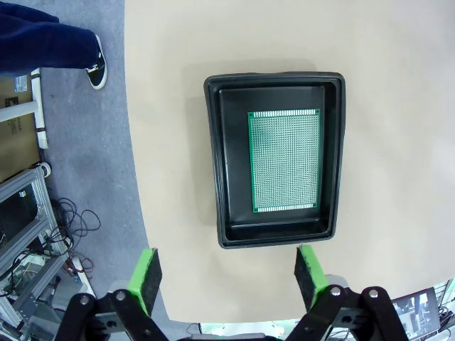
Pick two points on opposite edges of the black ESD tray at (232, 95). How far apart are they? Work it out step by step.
Real size ≈ 13.4 cm
Edges: (213, 162), (341, 152)
Size in pixels = √((341 - 213)² + (162 - 152)²) = 128 px
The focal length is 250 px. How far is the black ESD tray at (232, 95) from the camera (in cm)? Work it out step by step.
Depth = focal length × real size / size in pixels = 250 × 13.4 / 128 = 26.2 cm
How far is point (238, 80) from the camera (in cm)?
22.6
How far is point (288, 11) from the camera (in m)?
0.23
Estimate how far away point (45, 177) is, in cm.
119.3
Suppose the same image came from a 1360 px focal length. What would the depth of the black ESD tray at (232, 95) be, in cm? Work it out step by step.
Depth = focal length × real size / size in pixels = 1360 × 13.4 / 128 = 142.4 cm
